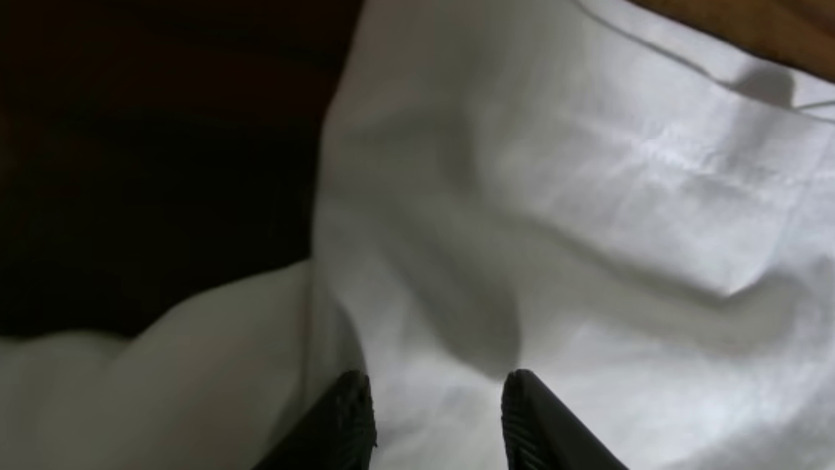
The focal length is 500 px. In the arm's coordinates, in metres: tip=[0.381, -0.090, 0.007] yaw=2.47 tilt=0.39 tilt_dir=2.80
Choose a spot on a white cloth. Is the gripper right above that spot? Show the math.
White cloth: at (621, 219)
Spot straight below the gripper: (425, 380)
Offset right in the image ≈ 0.049 m
Offset up in the image ≈ 0.027 m
Image right, in the arm's axes = (cos(yaw), sin(yaw)) = (cos(2.47), sin(2.47)) = (-0.783, 0.622)
Image up, in the arm's axes = (-sin(yaw), cos(yaw)) = (-0.622, -0.783)
Move = offset right * image right + offset up * image up = 0.049 * (-0.783, 0.622) + 0.027 * (-0.622, -0.783) = (-0.055, 0.009) m
Goal = tip + move = (0.381, -0.090) + (-0.055, 0.009) = (0.326, -0.081) m
Length of the move = sqrt((-0.055)^2 + 0.009^2) = 0.056 m
Lined up (within 0.02 m)? 0.056 >= 0.02, so no
